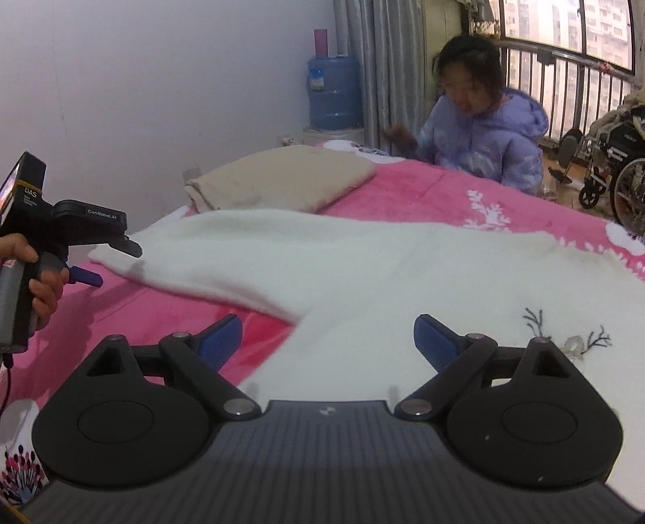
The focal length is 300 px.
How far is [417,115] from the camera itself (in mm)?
1310

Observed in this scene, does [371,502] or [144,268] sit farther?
[144,268]

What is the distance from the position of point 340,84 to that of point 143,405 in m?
1.488

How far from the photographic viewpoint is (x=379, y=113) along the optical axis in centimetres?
131.0

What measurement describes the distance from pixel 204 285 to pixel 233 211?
0.125 meters

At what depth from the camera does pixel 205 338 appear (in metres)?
0.096

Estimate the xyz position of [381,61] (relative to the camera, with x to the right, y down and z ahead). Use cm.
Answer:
(24.6, -91.0, 116.8)

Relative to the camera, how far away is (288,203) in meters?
0.442

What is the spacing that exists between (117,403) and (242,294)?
0.269 m

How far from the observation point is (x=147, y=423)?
47 millimetres

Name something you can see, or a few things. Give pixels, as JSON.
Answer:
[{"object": "lilac padded jacket", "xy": [483, 136]}, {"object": "folded beige garment", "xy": [283, 181]}, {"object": "small embroidered deer", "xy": [573, 342]}, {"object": "white sweater", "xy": [363, 262]}, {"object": "blue water jug", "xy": [332, 93]}, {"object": "wheelchair", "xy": [612, 169]}]

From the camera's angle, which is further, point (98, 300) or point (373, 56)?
point (373, 56)

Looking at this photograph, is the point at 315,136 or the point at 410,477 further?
the point at 315,136

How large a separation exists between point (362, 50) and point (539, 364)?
1.521 m

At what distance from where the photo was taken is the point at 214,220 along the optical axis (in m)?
0.399

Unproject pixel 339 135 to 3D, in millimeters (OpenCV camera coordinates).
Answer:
(55, -597, 1390)

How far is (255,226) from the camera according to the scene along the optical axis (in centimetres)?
38.7

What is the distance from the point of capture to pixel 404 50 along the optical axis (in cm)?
114.5
